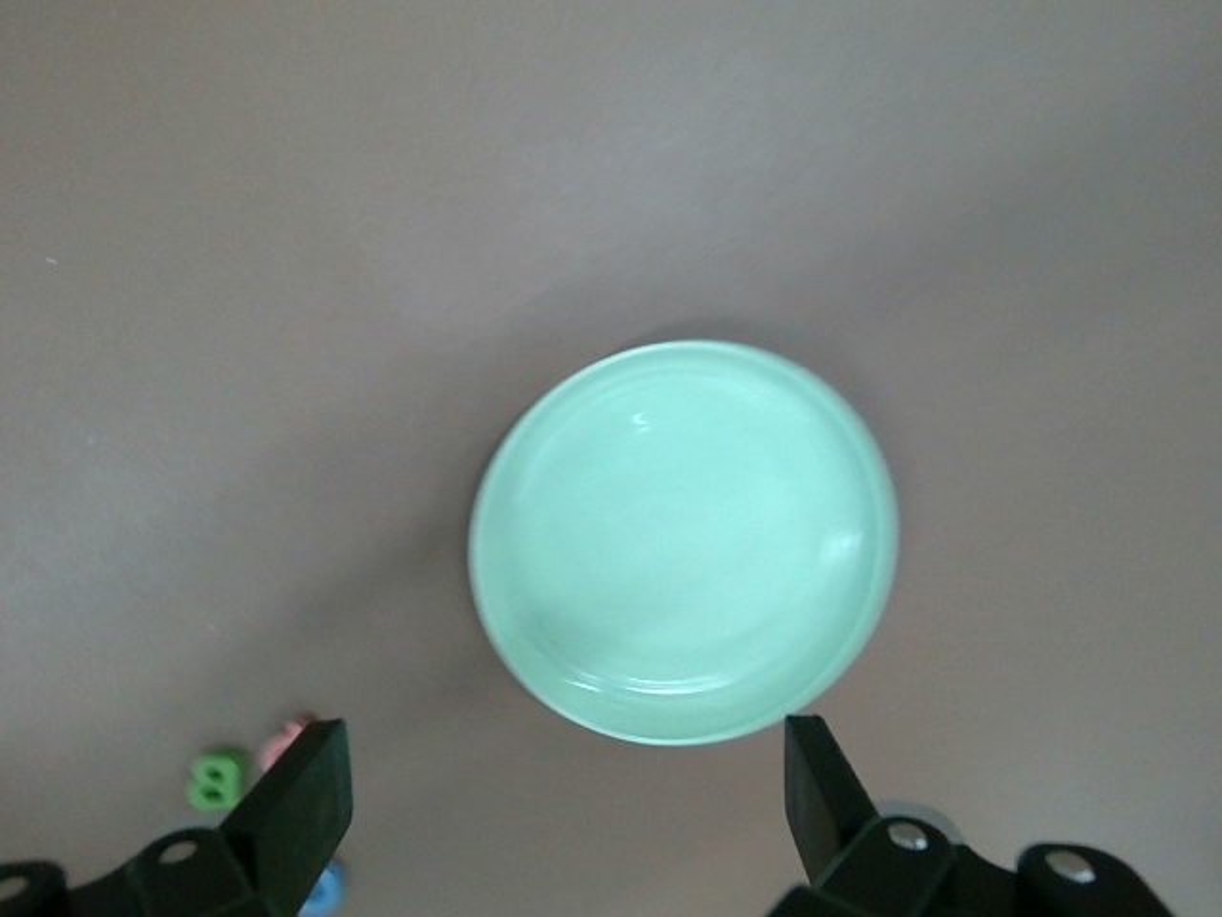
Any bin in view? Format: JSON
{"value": false}

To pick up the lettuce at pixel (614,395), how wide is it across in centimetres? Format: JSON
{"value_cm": null}

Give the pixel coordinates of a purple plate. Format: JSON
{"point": null}

